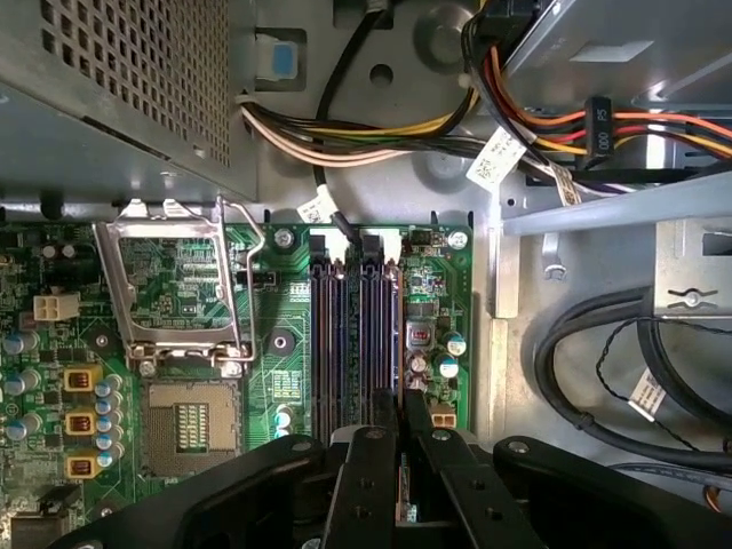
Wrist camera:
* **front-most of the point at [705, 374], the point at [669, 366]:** the point at [669, 366]
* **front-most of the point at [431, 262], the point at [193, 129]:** the point at [193, 129]
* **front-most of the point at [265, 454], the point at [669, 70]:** the point at [265, 454]
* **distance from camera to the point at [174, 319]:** 0.187 m
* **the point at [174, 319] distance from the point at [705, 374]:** 0.238 m
